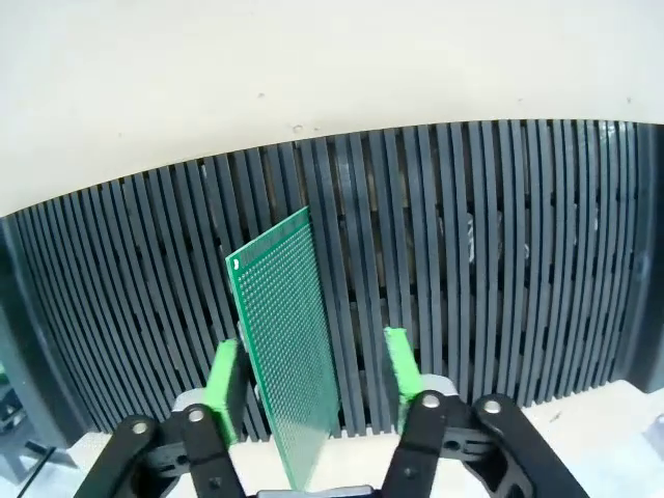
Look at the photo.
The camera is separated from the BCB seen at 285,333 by 14.9 centimetres.
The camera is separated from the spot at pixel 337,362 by 20.5 centimetres.
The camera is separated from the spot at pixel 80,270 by 19.4 centimetres.
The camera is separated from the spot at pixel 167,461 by 8.9 centimetres.
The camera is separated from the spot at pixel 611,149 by 16.3 centimetres.
